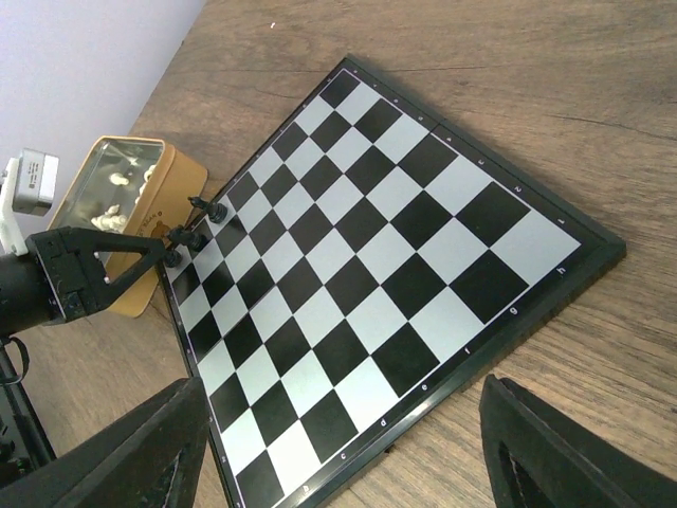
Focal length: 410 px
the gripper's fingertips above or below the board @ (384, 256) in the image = below
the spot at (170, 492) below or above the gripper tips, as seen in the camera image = below
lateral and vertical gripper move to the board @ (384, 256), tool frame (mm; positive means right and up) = [28, -45]
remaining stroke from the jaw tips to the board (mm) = 174
